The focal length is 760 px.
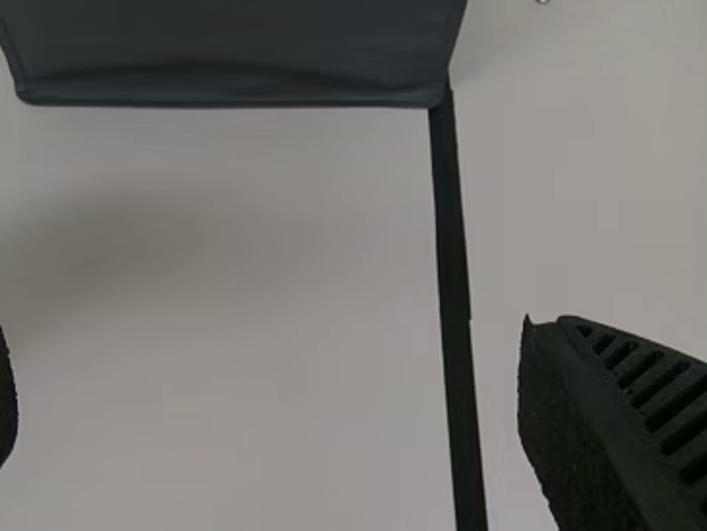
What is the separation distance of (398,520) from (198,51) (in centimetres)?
31.0

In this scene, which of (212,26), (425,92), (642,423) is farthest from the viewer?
(425,92)

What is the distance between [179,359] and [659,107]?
0.387 meters

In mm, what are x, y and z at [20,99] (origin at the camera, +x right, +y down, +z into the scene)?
(-230, -114, 517)

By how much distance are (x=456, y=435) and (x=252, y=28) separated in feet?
0.896

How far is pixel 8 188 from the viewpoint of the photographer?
0.490 m

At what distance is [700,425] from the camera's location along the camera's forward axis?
0.088 metres

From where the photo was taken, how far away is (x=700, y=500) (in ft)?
0.253

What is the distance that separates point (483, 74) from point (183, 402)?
319mm

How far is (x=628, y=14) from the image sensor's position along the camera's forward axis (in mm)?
606

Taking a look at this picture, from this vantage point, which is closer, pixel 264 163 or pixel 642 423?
pixel 642 423

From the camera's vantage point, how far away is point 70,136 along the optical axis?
0.511 meters

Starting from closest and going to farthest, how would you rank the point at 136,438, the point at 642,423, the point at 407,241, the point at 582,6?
the point at 642,423 < the point at 136,438 < the point at 407,241 < the point at 582,6

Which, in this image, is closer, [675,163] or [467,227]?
[467,227]

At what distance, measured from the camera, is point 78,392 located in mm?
433

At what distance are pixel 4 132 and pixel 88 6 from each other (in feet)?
0.388

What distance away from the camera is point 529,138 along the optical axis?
0.543 metres

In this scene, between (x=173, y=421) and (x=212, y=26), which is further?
(x=212, y=26)

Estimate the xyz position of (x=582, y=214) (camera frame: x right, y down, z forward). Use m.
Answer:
(0.153, -0.034, 0.519)

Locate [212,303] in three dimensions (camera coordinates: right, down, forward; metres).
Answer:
(-0.087, 0.023, 0.465)

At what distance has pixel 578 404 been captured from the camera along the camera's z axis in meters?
0.094

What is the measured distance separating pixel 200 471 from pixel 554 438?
1.146 feet

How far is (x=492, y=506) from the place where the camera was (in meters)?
0.425
